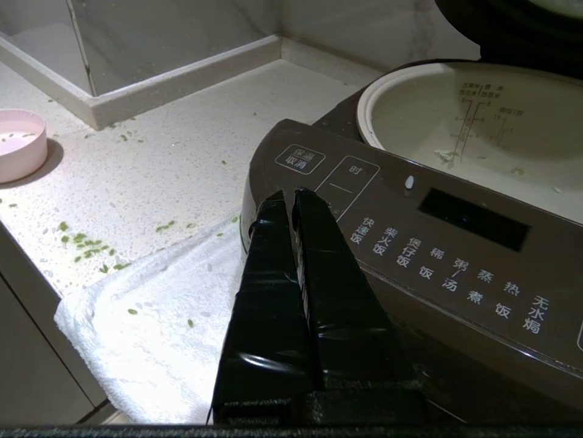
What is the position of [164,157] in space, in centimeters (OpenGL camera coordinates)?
(-17.6, 8.5, -52.7)

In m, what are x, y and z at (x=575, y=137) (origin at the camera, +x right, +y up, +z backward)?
(0.253, 0.073, -0.368)

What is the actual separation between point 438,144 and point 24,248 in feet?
1.47

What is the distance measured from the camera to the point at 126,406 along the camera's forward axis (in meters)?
0.29

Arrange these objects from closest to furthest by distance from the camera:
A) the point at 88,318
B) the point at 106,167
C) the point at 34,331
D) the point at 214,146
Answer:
the point at 88,318 → the point at 106,167 → the point at 214,146 → the point at 34,331

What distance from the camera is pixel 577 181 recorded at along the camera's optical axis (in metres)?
0.37

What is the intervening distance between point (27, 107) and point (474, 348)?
2.309 feet

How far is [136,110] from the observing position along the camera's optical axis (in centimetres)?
59.7

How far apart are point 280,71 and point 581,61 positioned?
507 millimetres

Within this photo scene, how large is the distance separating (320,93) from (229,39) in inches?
7.54

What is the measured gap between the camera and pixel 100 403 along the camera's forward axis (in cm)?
98.2

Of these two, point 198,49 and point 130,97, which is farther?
point 198,49

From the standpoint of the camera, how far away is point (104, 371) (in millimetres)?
305

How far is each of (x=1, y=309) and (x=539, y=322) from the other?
2.492ft

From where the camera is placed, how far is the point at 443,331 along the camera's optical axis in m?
0.14

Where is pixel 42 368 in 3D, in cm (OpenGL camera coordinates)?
(-51.3, -30.6, -75.9)

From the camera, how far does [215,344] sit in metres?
0.33

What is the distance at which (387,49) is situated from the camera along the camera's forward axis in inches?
26.68

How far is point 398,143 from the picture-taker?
1.250 ft

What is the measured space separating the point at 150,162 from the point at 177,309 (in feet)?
0.81

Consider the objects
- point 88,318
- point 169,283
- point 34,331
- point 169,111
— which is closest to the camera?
point 88,318

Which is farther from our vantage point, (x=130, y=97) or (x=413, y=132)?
(x=130, y=97)

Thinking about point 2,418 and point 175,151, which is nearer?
point 175,151
